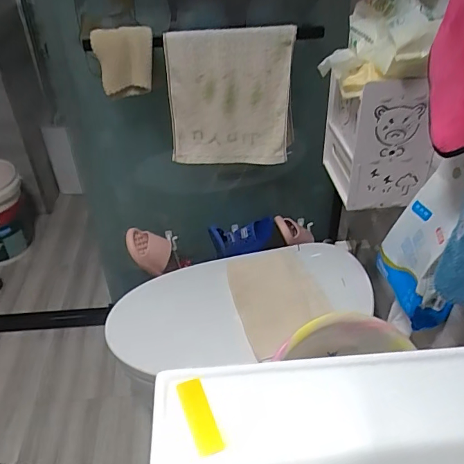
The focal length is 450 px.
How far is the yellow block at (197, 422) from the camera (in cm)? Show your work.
Edge pixels: (186, 380), (213, 454)
Physical span ≈ 8.6 cm
Apparent span = √((213 − 186)² + (454 − 380)²) = 79 px
Distance = focal length × physical span ÷ apparent span = 450 × 8.6 ÷ 79 = 49.0 cm
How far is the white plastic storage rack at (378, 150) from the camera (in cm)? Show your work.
Edge pixels: (378, 81), (378, 208)
Physical span ≈ 24.7 cm
Apparent span = 208 − 81 = 127 px
Distance = focal length × physical span ÷ apparent span = 450 × 24.7 ÷ 127 = 87.5 cm
